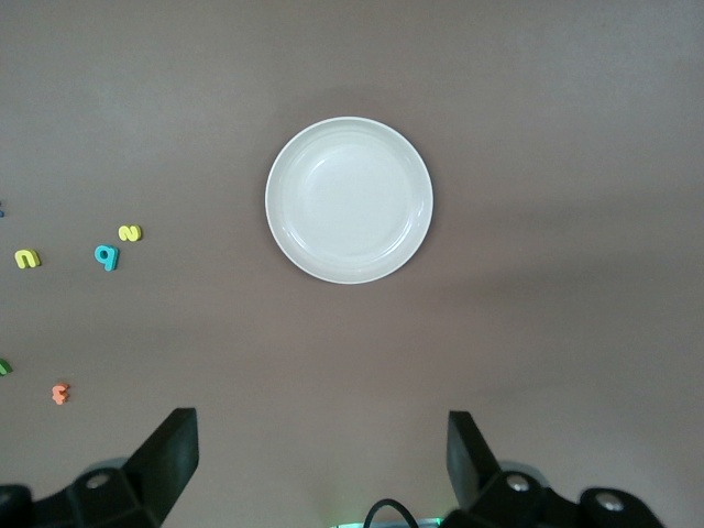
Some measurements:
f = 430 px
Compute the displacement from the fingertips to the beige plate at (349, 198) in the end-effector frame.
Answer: Right: 0.8 cm, up: 10.0 cm and forward: 37.4 cm
